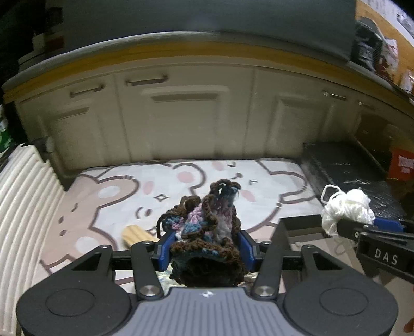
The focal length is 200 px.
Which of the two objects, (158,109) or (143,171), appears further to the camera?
(143,171)

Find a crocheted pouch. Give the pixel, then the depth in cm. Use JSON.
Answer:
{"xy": [207, 233], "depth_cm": 11.9}

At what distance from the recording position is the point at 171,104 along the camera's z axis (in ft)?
1.575

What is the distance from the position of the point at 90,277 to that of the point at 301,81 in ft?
1.895

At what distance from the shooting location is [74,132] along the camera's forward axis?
481 millimetres

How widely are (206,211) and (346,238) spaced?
0.146m

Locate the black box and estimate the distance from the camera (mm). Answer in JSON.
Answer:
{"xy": [298, 225], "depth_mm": 361}

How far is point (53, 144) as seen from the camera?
435mm

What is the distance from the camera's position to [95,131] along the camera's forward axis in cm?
49.3

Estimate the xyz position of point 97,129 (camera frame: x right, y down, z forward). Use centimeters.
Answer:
(-31.4, -11.8, 49.1)

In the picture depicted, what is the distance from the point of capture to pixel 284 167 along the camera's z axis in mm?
583

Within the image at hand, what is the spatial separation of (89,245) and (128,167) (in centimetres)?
26.3

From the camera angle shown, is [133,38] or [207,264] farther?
[133,38]

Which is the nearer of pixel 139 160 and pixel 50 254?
pixel 50 254

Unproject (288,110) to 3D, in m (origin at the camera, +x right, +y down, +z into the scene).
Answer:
(0.234, -0.172, 0.516)

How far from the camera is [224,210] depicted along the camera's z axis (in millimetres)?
130

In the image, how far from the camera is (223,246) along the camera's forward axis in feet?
0.388

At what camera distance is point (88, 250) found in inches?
13.27

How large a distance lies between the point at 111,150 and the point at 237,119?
0.381 m
